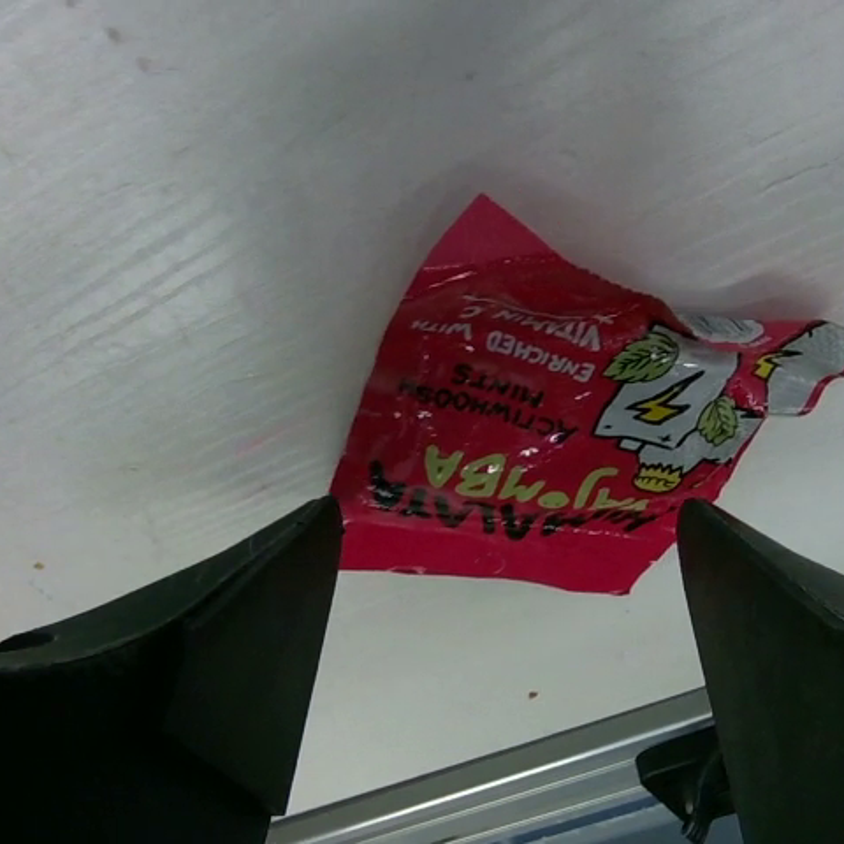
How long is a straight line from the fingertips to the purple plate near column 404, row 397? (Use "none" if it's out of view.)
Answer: none
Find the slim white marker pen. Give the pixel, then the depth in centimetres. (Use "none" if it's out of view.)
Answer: none
